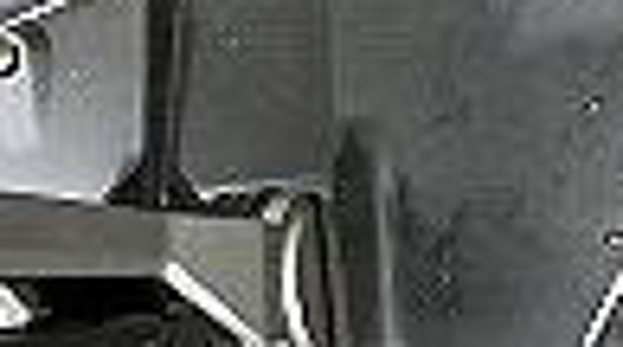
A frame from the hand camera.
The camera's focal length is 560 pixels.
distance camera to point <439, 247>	39.6 cm
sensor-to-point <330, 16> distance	46.0 cm
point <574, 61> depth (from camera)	37.3 cm
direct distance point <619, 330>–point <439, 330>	35.1 cm
